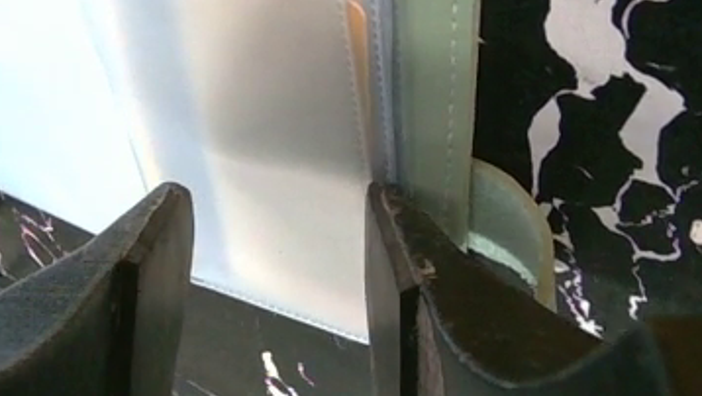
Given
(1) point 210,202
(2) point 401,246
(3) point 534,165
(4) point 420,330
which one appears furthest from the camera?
(1) point 210,202

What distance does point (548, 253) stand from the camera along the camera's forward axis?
0.470 feet

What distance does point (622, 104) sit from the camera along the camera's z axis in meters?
0.119

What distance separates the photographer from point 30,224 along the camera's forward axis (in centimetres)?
26.4

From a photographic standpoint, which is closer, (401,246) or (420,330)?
(420,330)

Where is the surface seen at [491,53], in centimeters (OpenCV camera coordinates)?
(2.1, -2.1, 12.5)

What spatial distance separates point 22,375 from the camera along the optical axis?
66 mm

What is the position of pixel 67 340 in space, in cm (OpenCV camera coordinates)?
(-2.6, 1.3, 7.9)

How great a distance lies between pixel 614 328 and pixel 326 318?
65 millimetres

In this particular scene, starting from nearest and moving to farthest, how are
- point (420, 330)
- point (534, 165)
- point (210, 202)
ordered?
point (420, 330)
point (534, 165)
point (210, 202)

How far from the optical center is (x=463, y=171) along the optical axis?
139mm

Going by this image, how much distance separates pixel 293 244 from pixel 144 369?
7.0cm

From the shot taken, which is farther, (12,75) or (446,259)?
(12,75)

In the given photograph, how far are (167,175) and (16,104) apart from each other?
1.86 inches

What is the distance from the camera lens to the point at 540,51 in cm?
12.0

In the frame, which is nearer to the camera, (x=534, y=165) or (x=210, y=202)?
(x=534, y=165)

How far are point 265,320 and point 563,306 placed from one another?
8.9cm

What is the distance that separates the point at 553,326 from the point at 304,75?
0.235 ft

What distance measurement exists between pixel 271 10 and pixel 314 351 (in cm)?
10.6

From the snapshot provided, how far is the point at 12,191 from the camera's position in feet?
0.773

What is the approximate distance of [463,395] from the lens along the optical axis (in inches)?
2.52

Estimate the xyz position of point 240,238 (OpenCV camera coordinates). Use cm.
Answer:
(-2.4, 0.8, 18.7)

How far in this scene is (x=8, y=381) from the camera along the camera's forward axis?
0.206 ft
